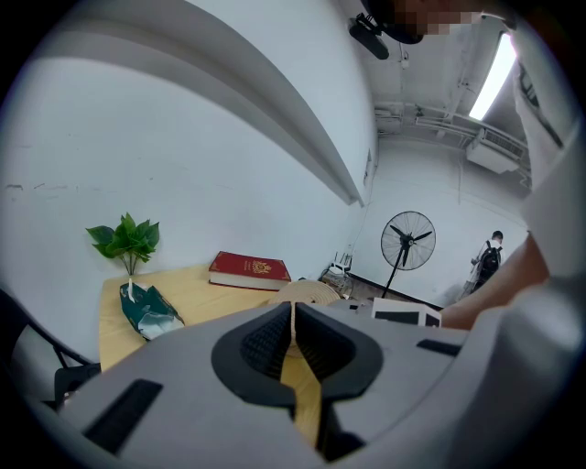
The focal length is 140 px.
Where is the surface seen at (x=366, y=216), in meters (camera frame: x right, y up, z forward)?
(1.502, 0.367, 2.610)

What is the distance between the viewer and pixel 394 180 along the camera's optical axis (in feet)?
7.63

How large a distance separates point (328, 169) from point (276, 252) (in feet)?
2.85

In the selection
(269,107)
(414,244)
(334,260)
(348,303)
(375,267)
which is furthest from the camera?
(375,267)

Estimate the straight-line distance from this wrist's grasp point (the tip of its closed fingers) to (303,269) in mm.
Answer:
1277

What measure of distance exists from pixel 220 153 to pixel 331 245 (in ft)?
5.70

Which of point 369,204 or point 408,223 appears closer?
point 408,223

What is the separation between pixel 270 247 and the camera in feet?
2.71

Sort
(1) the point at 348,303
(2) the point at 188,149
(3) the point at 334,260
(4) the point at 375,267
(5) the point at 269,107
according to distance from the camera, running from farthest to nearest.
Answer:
(4) the point at 375,267, (3) the point at 334,260, (5) the point at 269,107, (2) the point at 188,149, (1) the point at 348,303

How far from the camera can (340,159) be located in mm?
952

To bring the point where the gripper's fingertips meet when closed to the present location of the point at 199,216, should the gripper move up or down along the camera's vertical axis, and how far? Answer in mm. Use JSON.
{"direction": "up", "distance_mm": 118}

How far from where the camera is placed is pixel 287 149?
0.69m

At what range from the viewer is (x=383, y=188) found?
2439mm

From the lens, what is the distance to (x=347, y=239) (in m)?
2.62

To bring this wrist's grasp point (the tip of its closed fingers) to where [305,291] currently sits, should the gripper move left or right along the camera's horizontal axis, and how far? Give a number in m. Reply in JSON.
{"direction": "right", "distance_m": 0.025}

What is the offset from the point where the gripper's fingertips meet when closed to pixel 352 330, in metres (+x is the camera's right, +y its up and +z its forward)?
(0.023, 0.004, -0.050)

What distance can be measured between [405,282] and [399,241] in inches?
49.09

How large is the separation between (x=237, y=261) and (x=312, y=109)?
29.19 inches

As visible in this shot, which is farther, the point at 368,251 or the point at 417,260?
the point at 368,251

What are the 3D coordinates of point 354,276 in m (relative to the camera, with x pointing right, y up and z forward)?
(1.310, -0.884, 2.722)

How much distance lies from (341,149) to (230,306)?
43.11 inches

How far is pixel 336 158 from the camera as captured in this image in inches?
37.11

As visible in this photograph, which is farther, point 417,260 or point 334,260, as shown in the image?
point 334,260

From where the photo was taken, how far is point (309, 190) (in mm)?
1001

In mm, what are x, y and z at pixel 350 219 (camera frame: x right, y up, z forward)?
(1024, 274, 2361)

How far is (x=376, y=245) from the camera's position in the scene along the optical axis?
98.85 inches

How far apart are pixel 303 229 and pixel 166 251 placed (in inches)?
35.30
